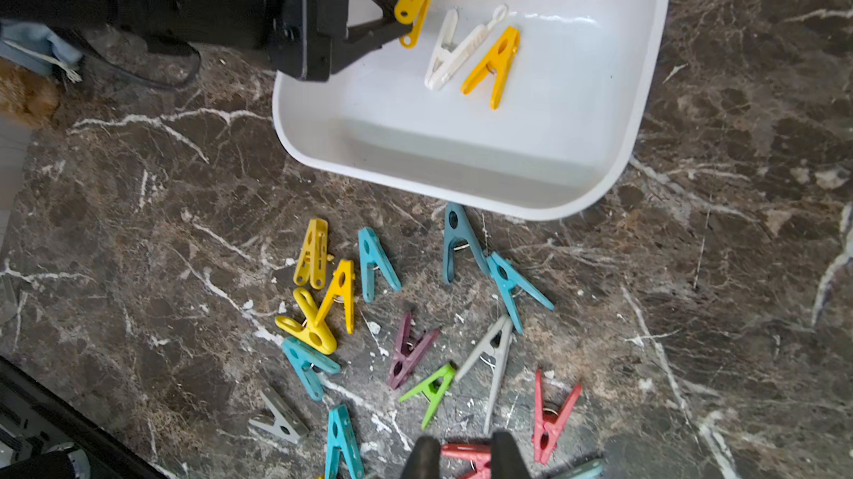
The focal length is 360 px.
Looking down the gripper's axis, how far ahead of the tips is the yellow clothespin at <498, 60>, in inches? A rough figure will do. 9 in from the fingertips.
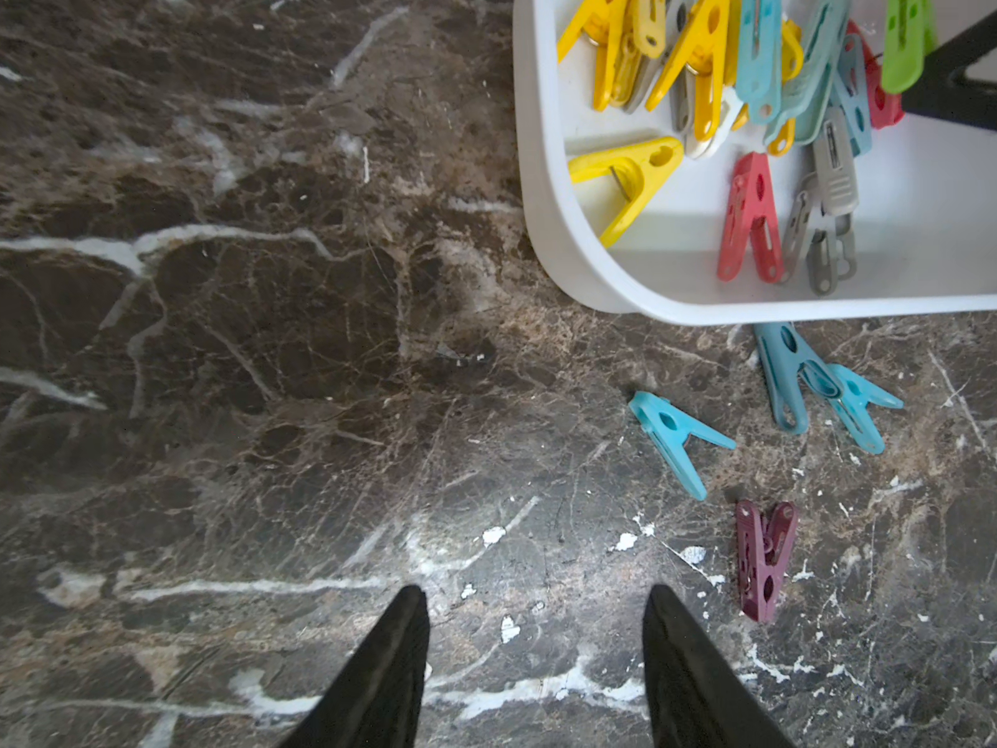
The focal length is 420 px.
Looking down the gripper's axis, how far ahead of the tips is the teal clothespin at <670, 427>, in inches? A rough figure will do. 4 in from the fingertips.
